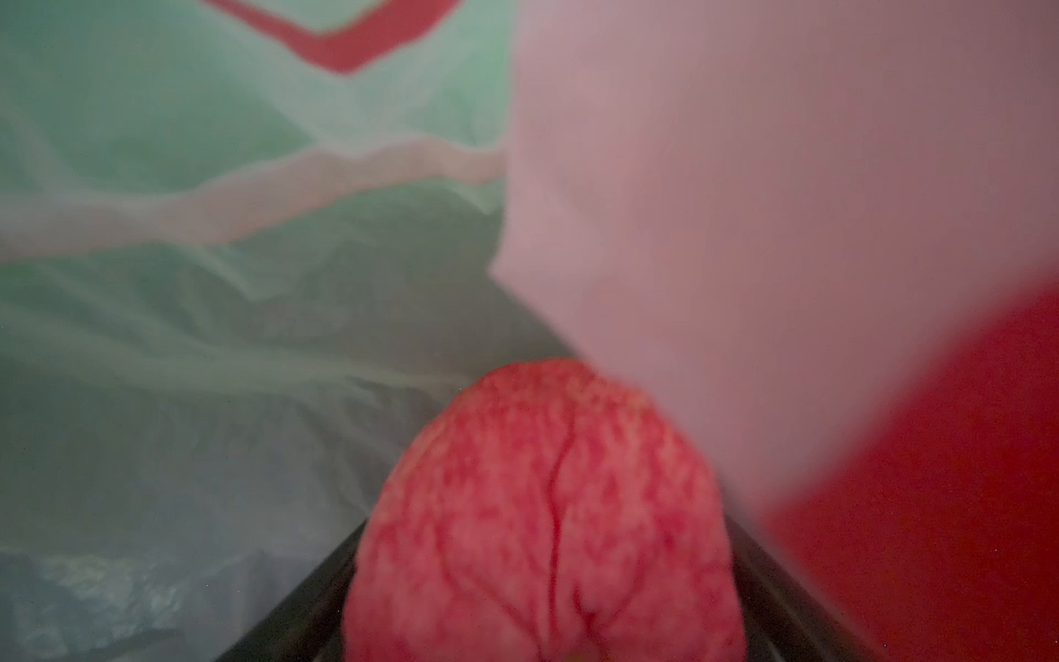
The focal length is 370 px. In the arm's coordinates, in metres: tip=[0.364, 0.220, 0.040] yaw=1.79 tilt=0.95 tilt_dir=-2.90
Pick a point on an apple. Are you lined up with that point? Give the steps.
Apple: pixel (544, 459)
Spot straight below the gripper: (530, 540)
Offset right in the image ≈ 0.004 m
Offset up in the image ≈ 0.013 m
Image right, in the arm's axes = (cos(yaw), sin(yaw)) = (cos(1.79), sin(1.79)) = (-0.217, 0.976)
Image up, in the arm's axes = (-sin(yaw), cos(yaw)) = (-0.976, -0.217)
Move = offset right × image right + offset up × image up = 0.004 × (-0.217, 0.976) + 0.013 × (-0.976, -0.217) = (-0.014, 0.001) m
Target = tip + move = (0.364, 0.220) + (-0.014, 0.001) = (0.350, 0.221) m
Length of the move = √((-0.014)² + 0.001²) = 0.014 m
Lined up (within 0.02 m)? 0.014 < 0.02, so yes
